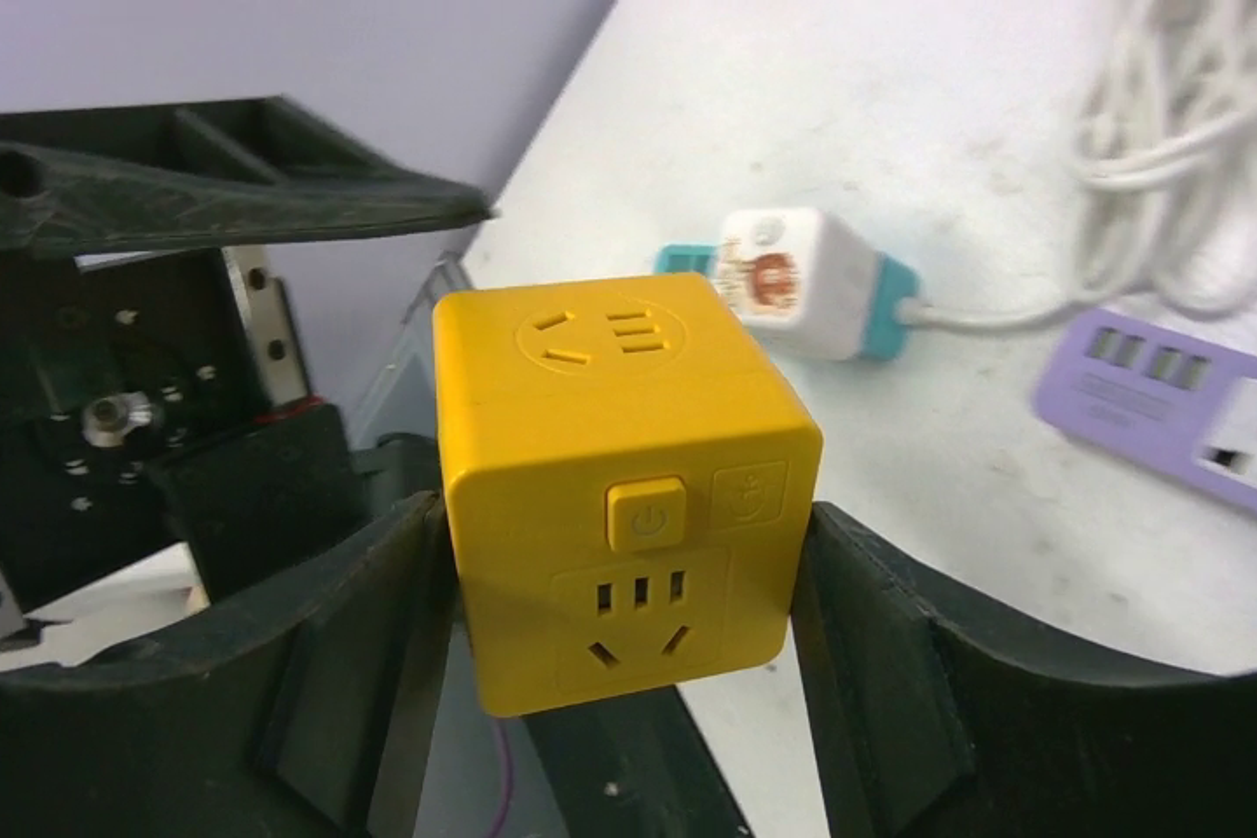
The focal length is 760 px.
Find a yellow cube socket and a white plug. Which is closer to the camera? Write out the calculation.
Yellow cube socket: at (631, 440), depth ≈ 11.2 cm
White plug: at (810, 287), depth ≈ 32.0 cm
Comparison: 11.2 < 32.0
Closer: yellow cube socket
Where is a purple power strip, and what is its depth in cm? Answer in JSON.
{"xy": [1140, 391], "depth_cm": 27.9}
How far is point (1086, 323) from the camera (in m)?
0.297
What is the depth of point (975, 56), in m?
0.376
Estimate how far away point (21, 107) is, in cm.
48.2
